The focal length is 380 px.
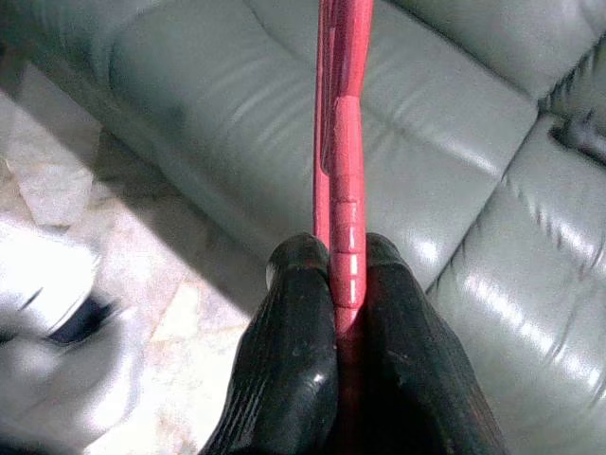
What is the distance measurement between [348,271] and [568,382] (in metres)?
0.509

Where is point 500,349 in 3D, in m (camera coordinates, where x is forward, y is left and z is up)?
(0.452, -0.234, -0.150)

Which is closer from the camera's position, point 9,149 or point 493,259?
point 493,259

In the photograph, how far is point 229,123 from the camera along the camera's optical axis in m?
0.499

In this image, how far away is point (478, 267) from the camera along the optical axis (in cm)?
46.2

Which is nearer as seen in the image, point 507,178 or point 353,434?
point 353,434

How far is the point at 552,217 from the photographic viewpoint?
559 mm

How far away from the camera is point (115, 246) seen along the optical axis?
79.7 centimetres

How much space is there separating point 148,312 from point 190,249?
0.157 meters

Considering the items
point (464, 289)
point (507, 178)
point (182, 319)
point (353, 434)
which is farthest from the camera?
point (182, 319)

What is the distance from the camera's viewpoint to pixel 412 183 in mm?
500

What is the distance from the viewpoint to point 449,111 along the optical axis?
0.613 meters

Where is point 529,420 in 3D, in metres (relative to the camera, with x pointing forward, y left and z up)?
(0.475, -0.283, -0.248)

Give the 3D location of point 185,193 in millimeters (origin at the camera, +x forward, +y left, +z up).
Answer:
(805, 254, 63)

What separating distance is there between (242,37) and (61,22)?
27.1 centimetres

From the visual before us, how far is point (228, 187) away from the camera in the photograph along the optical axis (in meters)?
0.544

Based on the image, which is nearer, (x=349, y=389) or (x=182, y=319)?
(x=349, y=389)

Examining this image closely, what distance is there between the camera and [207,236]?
85.8 cm

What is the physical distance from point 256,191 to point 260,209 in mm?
29

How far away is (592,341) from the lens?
449 millimetres

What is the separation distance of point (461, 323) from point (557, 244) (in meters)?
0.197

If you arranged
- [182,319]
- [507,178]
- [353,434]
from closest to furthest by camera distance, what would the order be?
[353,434], [507,178], [182,319]

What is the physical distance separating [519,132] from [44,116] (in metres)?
1.039
